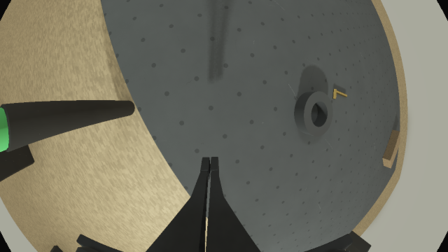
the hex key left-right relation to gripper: right
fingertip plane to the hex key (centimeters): 8.2
